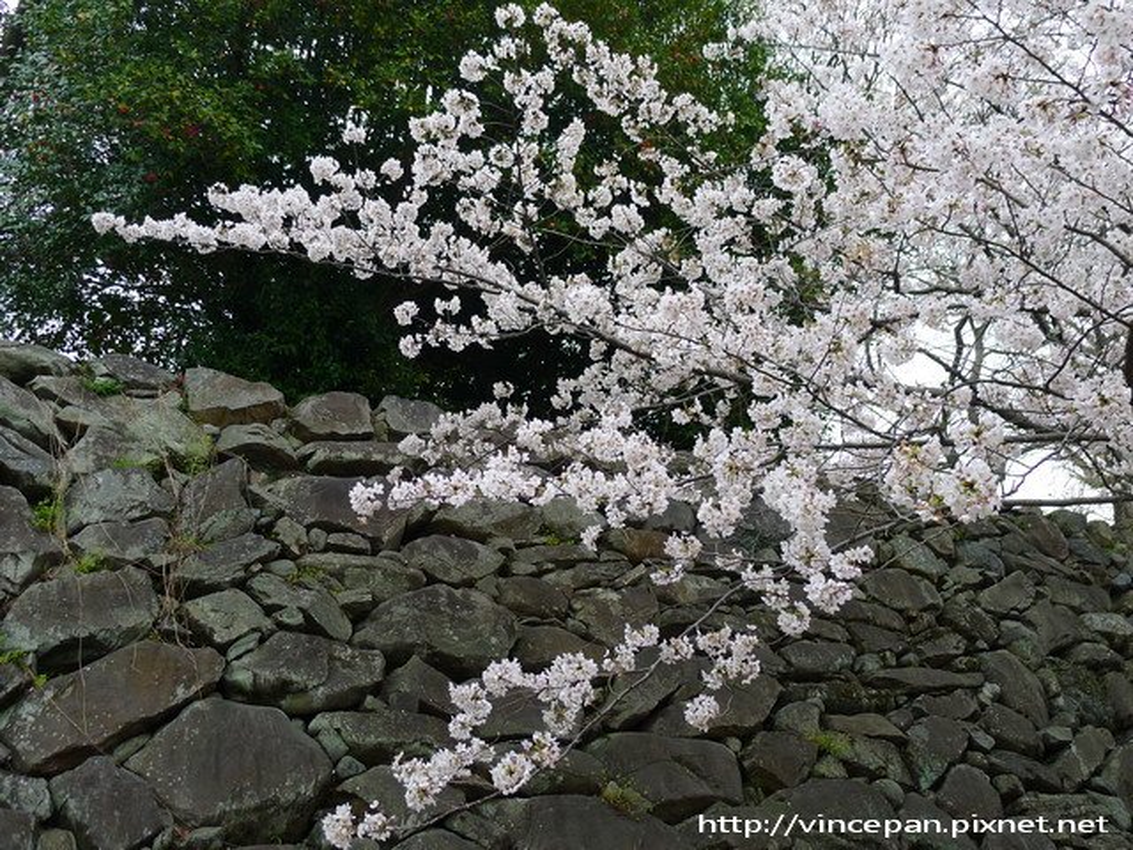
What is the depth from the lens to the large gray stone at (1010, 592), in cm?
612.7
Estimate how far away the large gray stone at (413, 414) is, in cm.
513.7
